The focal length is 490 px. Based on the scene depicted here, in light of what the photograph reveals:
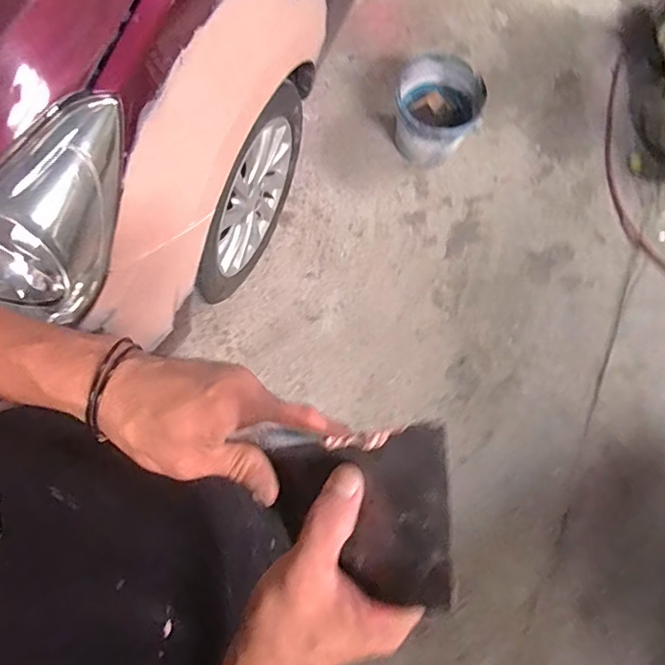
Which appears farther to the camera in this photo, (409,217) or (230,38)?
(409,217)

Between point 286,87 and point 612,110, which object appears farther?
point 612,110

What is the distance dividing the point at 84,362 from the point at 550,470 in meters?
1.404

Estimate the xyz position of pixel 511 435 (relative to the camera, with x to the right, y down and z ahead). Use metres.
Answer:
(0.517, 0.294, 1.453)

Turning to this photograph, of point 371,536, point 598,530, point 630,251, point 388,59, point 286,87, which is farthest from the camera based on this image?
point 388,59

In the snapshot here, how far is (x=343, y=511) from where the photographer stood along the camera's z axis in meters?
0.291

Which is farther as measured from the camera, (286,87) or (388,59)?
(388,59)

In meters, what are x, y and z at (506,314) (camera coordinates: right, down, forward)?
(0.537, -0.058, 1.526)

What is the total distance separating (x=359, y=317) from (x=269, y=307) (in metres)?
0.275

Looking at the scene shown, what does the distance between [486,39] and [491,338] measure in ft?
3.771

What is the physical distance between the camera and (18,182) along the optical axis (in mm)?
611

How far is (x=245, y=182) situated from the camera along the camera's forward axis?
45.83 inches

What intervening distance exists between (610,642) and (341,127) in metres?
1.659

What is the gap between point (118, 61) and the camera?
620 millimetres

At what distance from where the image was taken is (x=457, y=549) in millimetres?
1394

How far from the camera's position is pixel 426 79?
1.471m

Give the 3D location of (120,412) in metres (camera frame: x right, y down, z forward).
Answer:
(-0.132, 0.049, 0.309)

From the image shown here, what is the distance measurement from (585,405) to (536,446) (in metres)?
0.201

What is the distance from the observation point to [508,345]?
1.512 meters

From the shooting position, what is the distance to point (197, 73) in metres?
0.719

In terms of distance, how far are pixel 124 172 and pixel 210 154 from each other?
165 millimetres

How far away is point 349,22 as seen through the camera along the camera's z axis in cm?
170.7

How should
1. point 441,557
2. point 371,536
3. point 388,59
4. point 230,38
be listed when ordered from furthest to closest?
point 388,59 → point 230,38 → point 371,536 → point 441,557
